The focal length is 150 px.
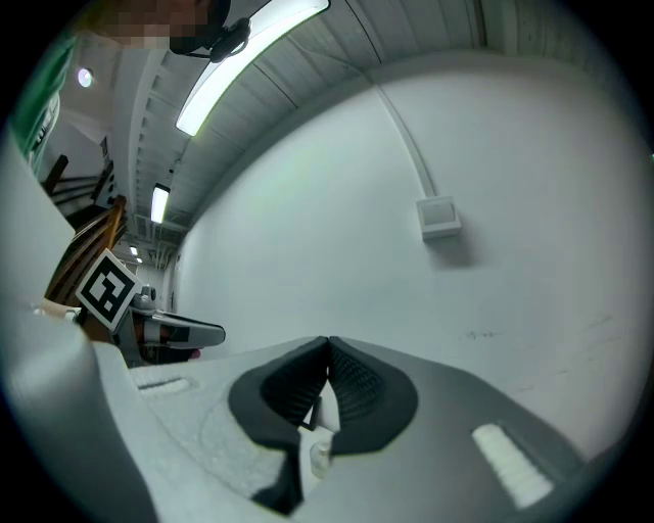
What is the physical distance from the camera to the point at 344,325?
39.7cm

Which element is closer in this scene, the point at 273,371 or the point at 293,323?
the point at 273,371

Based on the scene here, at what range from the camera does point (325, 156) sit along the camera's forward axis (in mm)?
585

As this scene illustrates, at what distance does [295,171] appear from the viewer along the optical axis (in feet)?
2.208

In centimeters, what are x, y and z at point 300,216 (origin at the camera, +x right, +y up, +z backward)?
(-10.6, 17.3, -57.8)

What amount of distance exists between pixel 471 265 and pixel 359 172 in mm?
430

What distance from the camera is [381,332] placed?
34.3 cm

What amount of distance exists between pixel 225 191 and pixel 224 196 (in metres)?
0.072

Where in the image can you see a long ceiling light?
(254,36)

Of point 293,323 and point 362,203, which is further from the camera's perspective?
point 293,323

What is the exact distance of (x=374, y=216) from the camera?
41.8 centimetres

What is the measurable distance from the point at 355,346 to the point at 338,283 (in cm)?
34.0

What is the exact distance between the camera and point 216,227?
1.152m

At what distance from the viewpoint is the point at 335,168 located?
53.9 cm

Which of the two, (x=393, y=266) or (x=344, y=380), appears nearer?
(x=344, y=380)

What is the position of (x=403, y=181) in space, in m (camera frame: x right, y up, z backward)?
(0.215, 0.229, -0.390)

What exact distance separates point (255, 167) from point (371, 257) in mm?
1098

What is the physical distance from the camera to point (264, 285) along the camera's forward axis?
24.13 inches
